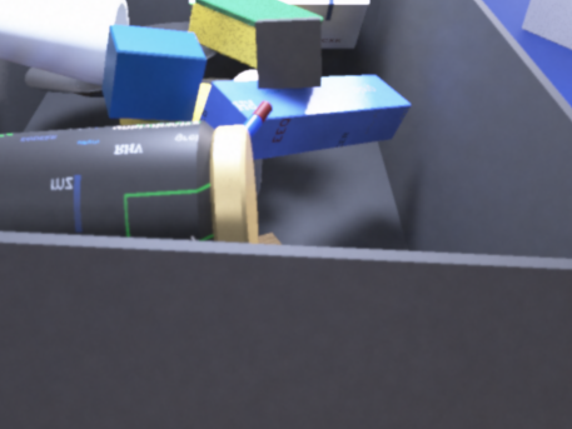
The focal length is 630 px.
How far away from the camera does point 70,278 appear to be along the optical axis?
0.680ft

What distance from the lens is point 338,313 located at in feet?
0.722

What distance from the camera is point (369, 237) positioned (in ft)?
1.898

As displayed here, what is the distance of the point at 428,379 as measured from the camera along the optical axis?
0.242m

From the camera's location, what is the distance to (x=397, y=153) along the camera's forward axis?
2.068 ft

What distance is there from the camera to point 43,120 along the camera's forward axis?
704 mm

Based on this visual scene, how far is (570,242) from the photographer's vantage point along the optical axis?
29.5cm

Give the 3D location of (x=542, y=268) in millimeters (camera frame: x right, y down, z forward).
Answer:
(84, 18, 210)

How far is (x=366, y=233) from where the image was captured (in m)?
0.583

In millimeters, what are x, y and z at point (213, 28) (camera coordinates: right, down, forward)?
(-62, -159, 548)

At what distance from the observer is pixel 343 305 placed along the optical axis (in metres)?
0.218
